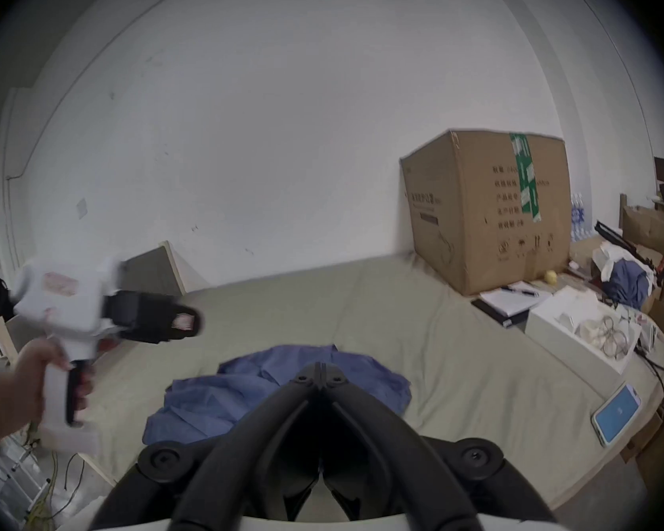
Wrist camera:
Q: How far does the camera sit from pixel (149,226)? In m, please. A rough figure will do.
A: 1.24 m
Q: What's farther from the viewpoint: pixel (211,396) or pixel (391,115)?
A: pixel (391,115)
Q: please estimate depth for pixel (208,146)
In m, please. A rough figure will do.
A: 1.09 m
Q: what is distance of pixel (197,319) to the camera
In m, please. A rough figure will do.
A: 0.25 m
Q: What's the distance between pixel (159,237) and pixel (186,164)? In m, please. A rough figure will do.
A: 0.55 m
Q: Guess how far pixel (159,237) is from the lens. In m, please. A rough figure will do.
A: 1.26 m
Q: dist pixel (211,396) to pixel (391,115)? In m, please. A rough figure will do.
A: 1.39 m
